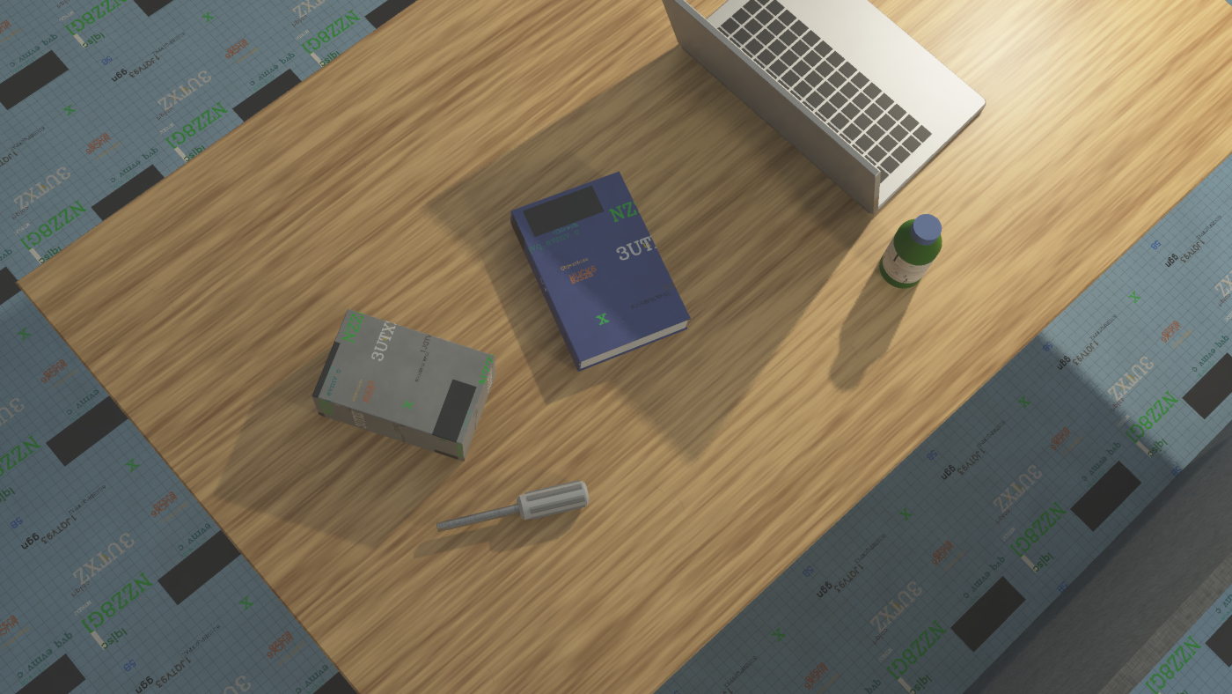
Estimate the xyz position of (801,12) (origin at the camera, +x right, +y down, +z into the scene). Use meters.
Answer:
(0.216, -0.390, 1.697)

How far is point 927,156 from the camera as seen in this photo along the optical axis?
1.642 metres

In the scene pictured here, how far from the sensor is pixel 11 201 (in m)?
2.210

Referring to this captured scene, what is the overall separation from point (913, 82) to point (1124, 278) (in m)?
0.803

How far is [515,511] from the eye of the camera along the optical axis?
1.460 m

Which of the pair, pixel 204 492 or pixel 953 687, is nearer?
pixel 204 492

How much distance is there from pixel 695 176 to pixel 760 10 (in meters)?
0.228

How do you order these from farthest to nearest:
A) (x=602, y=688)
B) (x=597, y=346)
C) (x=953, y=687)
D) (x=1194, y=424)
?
(x=1194, y=424) → (x=953, y=687) → (x=597, y=346) → (x=602, y=688)

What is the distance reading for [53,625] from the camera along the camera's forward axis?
199.7 cm

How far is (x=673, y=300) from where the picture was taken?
1.538 metres

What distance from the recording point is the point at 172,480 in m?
2.079

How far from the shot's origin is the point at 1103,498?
7.121 ft

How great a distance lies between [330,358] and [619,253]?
1.068ft

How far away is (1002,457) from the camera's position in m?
2.182

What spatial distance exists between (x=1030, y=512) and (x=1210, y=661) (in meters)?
0.326

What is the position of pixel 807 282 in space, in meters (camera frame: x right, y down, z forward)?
(0.210, -0.071, 1.590)
